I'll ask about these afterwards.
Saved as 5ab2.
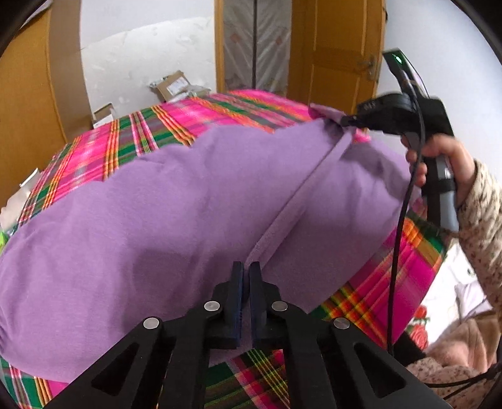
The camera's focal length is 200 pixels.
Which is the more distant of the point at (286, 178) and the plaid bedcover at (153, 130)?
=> The plaid bedcover at (153, 130)
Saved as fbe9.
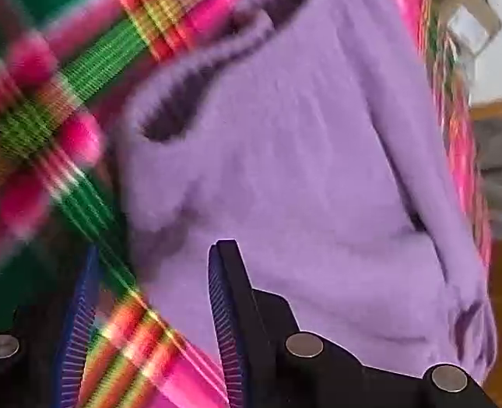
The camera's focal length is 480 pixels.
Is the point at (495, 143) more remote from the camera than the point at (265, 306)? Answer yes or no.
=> Yes
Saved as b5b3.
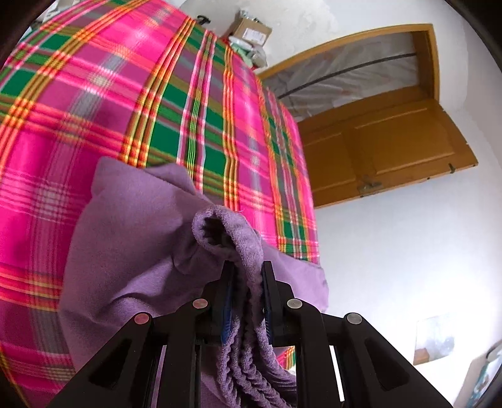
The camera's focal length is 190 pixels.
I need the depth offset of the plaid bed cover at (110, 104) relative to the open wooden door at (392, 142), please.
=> About -1.031 m
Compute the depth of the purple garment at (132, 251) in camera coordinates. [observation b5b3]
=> About 0.127 m
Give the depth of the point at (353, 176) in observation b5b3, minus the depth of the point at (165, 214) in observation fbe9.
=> 1.175 m
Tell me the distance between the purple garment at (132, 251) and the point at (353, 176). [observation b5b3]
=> About 1.524 m
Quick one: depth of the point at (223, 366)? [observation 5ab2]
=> About 0.092 m
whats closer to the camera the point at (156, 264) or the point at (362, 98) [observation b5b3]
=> The point at (156, 264)
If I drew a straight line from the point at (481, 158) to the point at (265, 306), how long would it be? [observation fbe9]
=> About 2.092 m
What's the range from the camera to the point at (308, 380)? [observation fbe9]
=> About 0.078 m
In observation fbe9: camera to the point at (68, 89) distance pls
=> About 0.123 m
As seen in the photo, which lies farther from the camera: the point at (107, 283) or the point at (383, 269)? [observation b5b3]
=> The point at (383, 269)
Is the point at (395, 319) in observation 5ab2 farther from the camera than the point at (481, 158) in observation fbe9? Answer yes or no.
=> No
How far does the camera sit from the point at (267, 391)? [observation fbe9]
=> About 0.079 m
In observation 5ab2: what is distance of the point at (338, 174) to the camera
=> About 0.222 m
